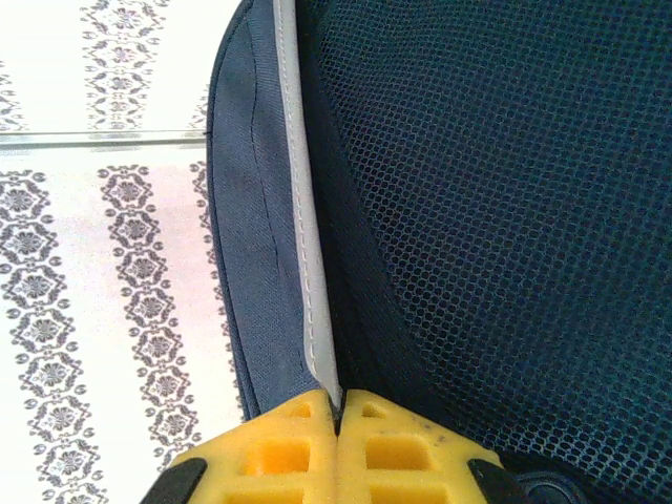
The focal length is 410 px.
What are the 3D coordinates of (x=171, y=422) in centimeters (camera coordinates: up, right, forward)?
(-25.0, -24.7, 61.7)

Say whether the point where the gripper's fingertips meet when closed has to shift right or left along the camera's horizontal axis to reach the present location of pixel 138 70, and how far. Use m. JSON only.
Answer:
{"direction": "left", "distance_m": 0.222}

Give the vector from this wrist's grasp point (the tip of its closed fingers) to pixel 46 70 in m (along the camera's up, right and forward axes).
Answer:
(0.228, -0.301, 0.330)

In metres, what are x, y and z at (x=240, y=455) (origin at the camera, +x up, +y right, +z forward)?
(-0.033, -0.016, 0.067)

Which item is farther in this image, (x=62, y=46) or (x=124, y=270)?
(x=124, y=270)

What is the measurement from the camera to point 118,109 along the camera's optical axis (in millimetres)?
535

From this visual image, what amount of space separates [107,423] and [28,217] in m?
0.305

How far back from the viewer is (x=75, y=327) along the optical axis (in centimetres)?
57.1

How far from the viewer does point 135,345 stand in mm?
606

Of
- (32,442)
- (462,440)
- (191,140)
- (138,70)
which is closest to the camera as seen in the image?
(462,440)

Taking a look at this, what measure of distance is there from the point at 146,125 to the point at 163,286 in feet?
0.789

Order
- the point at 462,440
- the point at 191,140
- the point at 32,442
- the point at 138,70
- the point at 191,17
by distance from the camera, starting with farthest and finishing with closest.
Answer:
the point at 191,140, the point at 32,442, the point at 138,70, the point at 191,17, the point at 462,440

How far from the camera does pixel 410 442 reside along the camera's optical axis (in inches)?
2.77

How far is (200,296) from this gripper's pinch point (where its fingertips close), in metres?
0.608

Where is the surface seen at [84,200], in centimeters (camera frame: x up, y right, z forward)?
(8.2, -36.6, 59.5)

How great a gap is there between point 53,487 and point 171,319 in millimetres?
257

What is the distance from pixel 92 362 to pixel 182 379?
0.413 feet

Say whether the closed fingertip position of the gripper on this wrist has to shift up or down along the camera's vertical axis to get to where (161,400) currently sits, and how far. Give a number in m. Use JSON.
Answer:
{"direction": "down", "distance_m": 0.180}

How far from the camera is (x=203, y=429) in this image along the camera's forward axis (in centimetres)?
63.7

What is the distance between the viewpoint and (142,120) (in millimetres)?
580

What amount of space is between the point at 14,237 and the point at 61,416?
0.815 feet

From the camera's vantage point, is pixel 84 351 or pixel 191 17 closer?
pixel 191 17

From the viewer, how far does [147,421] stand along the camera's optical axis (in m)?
0.601

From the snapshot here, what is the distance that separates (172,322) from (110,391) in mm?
124

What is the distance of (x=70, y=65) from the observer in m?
0.421

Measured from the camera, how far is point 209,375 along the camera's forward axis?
65.2cm

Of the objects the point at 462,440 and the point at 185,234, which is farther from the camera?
the point at 185,234
